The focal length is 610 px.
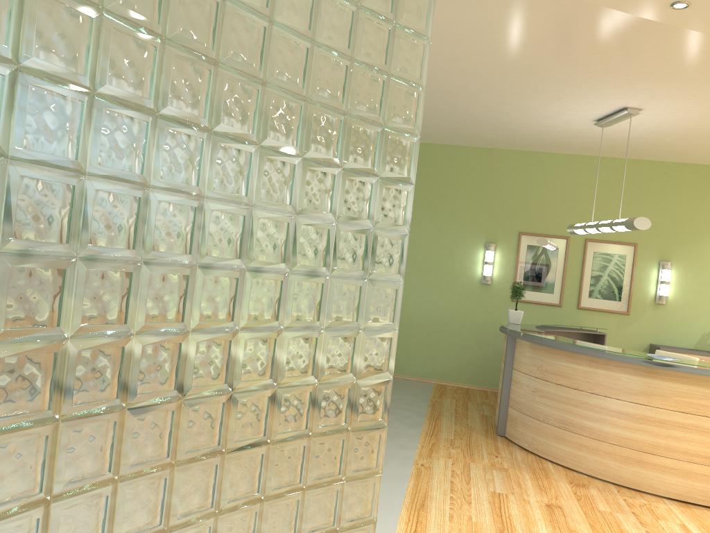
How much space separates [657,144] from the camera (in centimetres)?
757

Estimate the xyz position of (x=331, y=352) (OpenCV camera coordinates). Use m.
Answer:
(-0.09, 0.32, 2.32)

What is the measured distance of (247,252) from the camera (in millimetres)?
1977

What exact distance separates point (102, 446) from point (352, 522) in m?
1.20

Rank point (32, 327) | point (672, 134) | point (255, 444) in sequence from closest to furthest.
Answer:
1. point (32, 327)
2. point (255, 444)
3. point (672, 134)

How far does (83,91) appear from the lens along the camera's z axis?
146 centimetres

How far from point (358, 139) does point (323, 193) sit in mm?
267

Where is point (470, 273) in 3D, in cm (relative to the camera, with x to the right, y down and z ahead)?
(168, 11, 895)

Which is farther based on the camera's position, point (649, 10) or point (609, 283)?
point (609, 283)

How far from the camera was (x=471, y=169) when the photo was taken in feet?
29.4

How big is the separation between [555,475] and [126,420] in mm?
4592

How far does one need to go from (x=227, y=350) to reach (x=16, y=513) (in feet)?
2.38

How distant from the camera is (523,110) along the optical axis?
22.1ft

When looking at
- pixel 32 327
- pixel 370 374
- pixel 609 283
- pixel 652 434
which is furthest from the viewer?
pixel 609 283

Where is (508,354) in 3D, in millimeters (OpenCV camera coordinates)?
(1609, 919, 6442)

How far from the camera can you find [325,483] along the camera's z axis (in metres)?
2.35

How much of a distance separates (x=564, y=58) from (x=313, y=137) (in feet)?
12.0

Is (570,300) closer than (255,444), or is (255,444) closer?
(255,444)

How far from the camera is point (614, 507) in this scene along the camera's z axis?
15.5 feet

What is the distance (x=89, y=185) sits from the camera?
150 cm

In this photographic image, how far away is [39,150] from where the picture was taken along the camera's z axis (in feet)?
4.53

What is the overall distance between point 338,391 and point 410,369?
22.5 ft

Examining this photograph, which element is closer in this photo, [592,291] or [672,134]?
[672,134]
